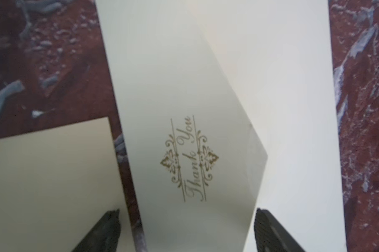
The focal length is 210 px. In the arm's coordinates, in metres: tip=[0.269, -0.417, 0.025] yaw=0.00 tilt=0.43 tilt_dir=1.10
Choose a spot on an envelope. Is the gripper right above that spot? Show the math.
Envelope: pixel (179, 60)
Where the gripper would land: (183, 211)
Offset right in the picture ≈ -0.002 m
Offset up in the picture ≈ 0.068 m
Picture right, in the arm's axes = (cos(yaw), sin(yaw)) = (cos(0.00), sin(0.00)) = (1.000, 0.000)
Picture up, in the arm's axes = (-sin(yaw), cos(yaw)) = (0.000, 1.000)
Move = offset right × picture right + offset up × picture up = -0.002 × (1.000, 0.000) + 0.068 × (0.000, 1.000) = (-0.002, 0.068) m
Goal = tip + move = (0.269, -0.417) + (-0.002, 0.068) = (0.267, -0.349) m
Distance to move = √((-0.002)² + 0.068²) = 0.068 m
Lined up (within 0.02 m)? 0.068 ≥ 0.02, so no
